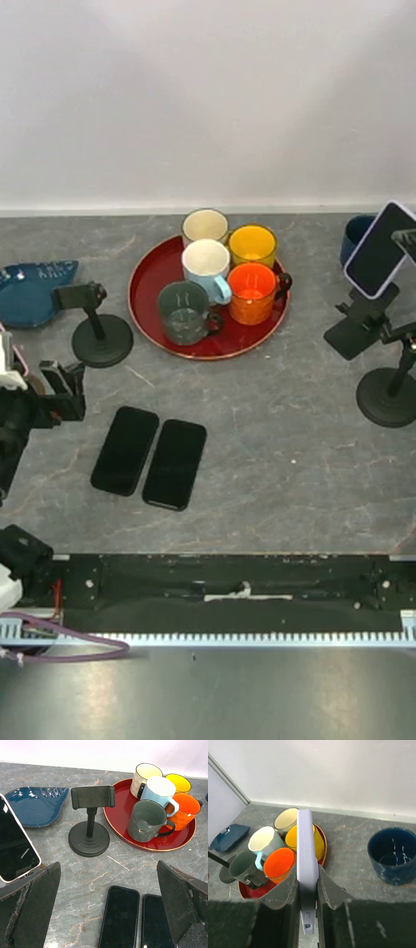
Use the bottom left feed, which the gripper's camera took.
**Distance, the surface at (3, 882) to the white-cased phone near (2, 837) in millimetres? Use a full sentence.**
The vector from the surface at (3, 882) to the white-cased phone near (2, 837) has a length of 145 mm.

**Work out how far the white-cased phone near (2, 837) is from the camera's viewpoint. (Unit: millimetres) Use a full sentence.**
The distance from the camera to the white-cased phone near (2, 837) is 292 mm.

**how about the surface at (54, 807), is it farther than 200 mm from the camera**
yes

